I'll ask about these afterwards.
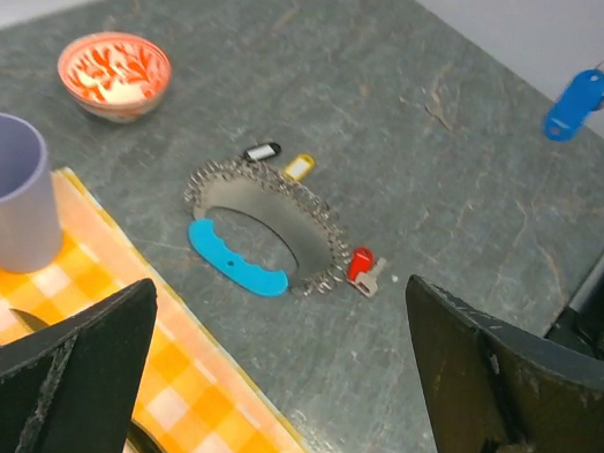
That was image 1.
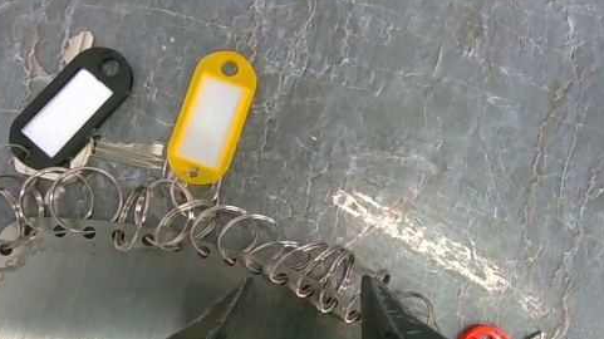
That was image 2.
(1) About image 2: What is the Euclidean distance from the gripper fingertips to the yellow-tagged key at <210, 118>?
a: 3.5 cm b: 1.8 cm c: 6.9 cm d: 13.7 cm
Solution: c
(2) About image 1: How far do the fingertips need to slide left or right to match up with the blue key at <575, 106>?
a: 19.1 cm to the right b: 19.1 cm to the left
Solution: a
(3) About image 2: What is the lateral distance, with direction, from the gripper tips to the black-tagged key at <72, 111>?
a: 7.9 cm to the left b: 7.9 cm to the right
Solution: a
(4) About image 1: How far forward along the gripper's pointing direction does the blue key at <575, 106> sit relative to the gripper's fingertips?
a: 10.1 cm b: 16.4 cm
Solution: b
